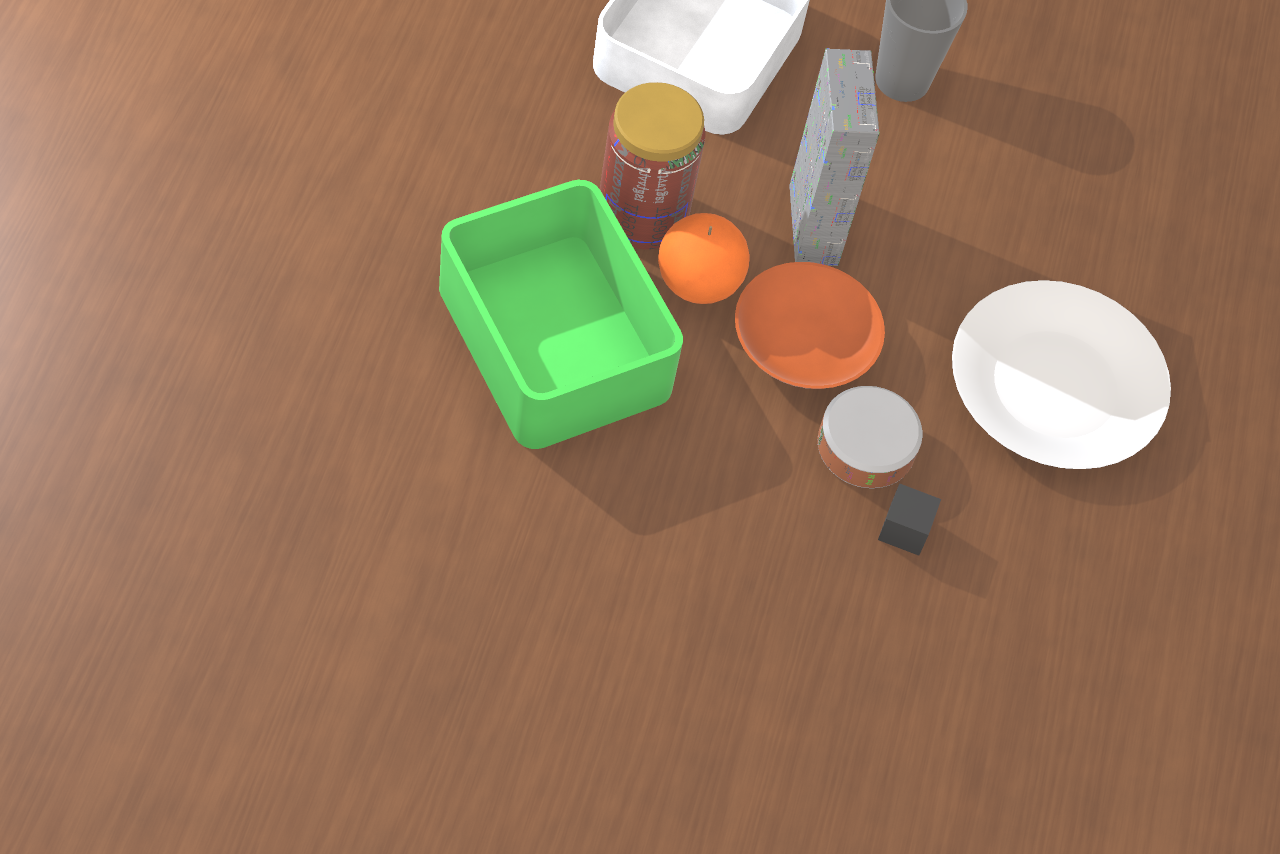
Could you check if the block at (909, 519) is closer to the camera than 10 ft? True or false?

true

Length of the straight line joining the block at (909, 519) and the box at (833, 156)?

approx 1.0 ft

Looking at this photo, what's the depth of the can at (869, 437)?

6.2 ft.

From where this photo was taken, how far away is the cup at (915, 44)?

It's about 6.7 ft away.

